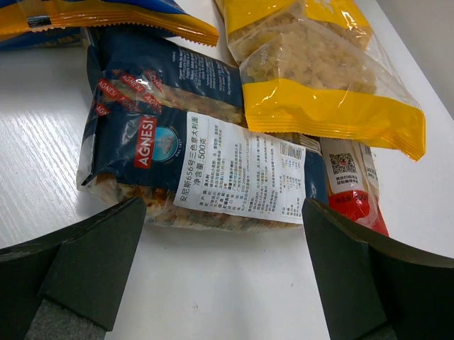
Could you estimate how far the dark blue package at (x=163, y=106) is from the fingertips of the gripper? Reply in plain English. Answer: Straight-line range from the fingertips to the dark blue package at (x=163, y=106): 65 mm.
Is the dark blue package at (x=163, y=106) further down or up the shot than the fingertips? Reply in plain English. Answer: The dark blue package at (x=163, y=106) is further up in the shot.
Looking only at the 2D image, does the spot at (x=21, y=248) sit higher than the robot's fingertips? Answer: No.
